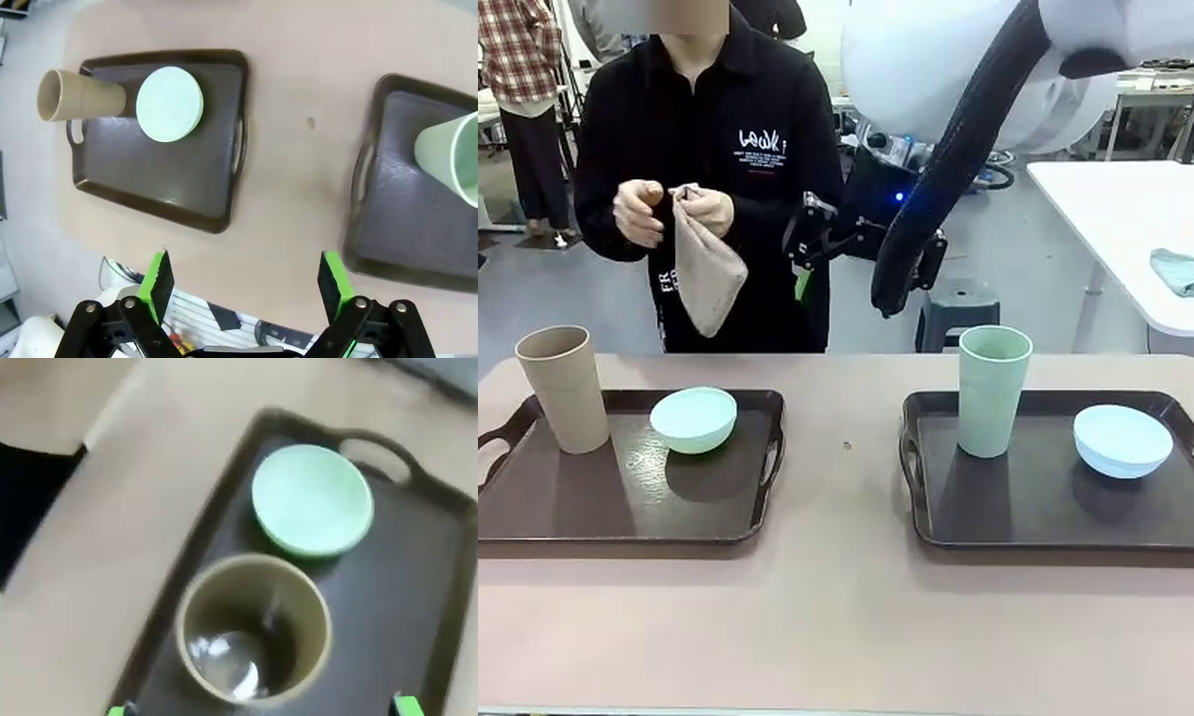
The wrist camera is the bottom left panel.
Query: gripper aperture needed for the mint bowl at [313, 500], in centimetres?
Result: Around 12 centimetres, I'd say.
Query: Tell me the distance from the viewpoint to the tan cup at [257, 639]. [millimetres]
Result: The tan cup at [257, 639] sits about 409 millimetres away.
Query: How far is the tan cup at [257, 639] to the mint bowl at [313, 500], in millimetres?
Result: 141 millimetres
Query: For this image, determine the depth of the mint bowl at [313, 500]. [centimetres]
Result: Maybe 42 centimetres.
